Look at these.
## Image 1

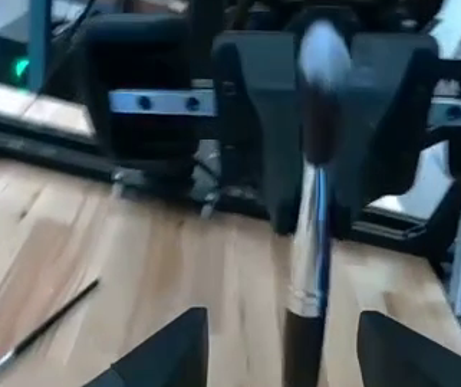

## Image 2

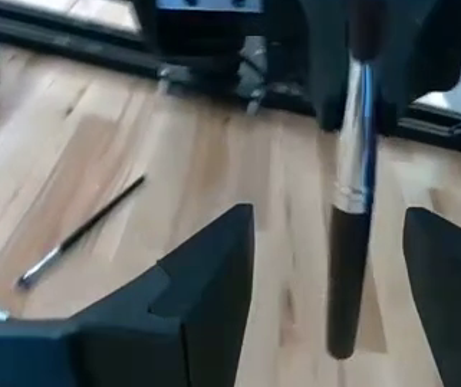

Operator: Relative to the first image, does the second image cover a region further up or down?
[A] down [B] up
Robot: A
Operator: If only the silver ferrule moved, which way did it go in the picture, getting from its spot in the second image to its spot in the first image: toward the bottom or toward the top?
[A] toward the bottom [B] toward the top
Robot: A
